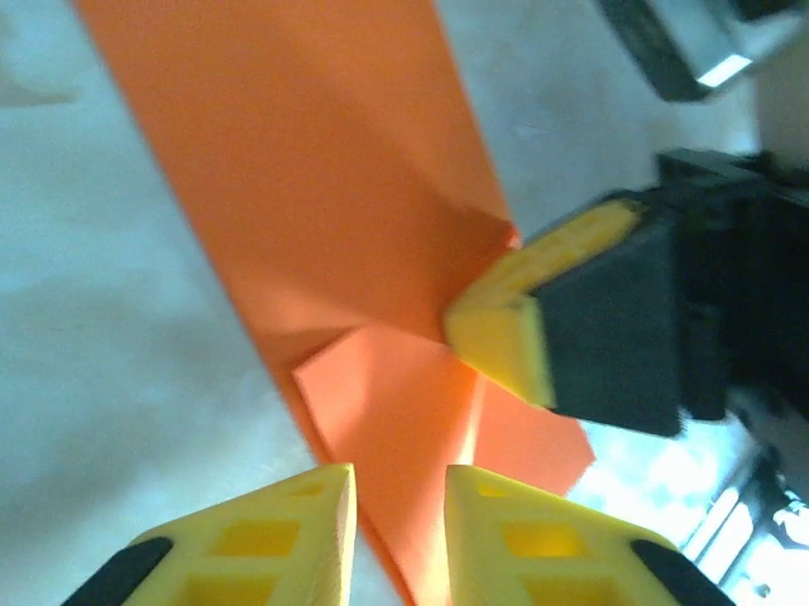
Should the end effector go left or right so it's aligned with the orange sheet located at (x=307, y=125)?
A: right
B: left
B
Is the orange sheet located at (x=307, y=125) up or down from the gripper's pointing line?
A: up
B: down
A
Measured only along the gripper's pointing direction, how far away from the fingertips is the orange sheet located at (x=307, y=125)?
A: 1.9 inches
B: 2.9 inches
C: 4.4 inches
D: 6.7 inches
B
